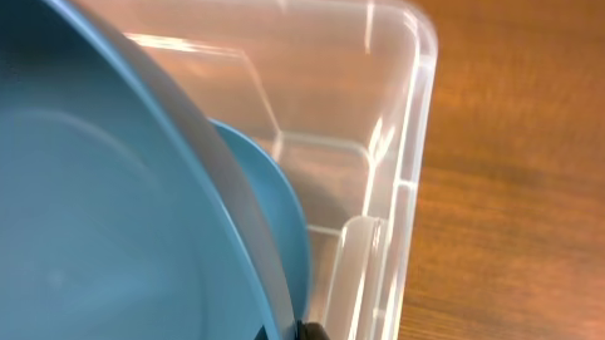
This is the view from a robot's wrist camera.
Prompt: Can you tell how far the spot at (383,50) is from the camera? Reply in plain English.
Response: Judging by eye, the spot at (383,50) is 0.226 metres from the camera.

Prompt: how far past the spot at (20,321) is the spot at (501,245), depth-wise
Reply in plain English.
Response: Compared with the spot at (20,321), the spot at (501,245) is farther from the lens by 0.147 metres.

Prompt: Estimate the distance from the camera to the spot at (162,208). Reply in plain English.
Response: The estimated depth of the spot at (162,208) from the camera is 0.130 metres.

